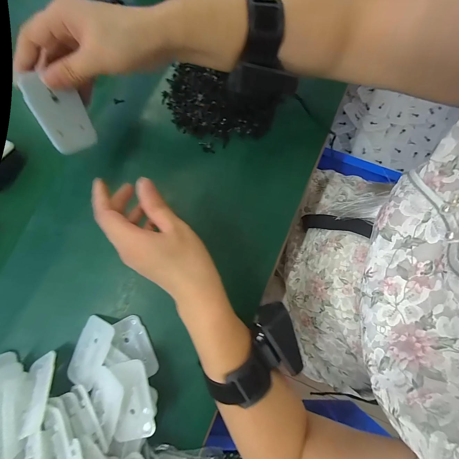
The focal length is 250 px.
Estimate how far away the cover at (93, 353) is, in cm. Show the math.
Edges: (104, 320), (75, 384)
Physical size ≈ 7.6 cm
Size in pixels = √((104 − 75)² + (384 − 320)²) = 70 px
Distance = focal length × physical size / size in pixels = 250 × 7.6 / 70 = 27.1 cm
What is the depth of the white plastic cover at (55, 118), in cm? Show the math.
Edges: (32, 71), (84, 150)
Physical size ≈ 9.0 cm
Size in pixels = √((84 − 32)² + (150 − 71)²) = 95 px
Distance = focal length × physical size / size in pixels = 250 × 9.0 / 95 = 23.7 cm
